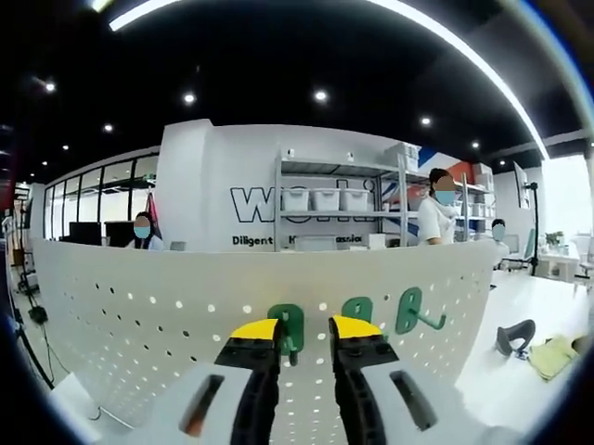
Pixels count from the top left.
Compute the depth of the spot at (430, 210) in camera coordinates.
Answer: approximately 1198 millimetres
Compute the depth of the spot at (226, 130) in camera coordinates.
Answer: approximately 2414 millimetres
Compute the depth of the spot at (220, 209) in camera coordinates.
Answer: approximately 2408 millimetres
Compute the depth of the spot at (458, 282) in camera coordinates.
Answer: approximately 149 millimetres
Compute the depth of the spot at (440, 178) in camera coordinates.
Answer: approximately 1163 millimetres
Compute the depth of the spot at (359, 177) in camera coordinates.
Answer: approximately 2690 millimetres
